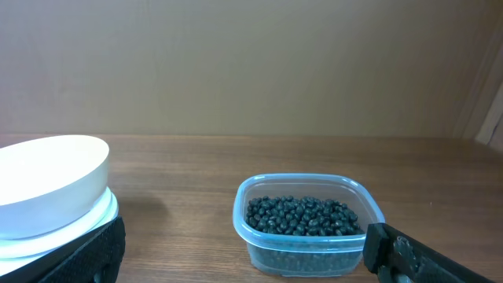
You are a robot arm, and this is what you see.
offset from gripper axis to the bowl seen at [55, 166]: Left 295 millimetres, then down 122 millimetres
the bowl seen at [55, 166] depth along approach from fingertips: 259 millimetres
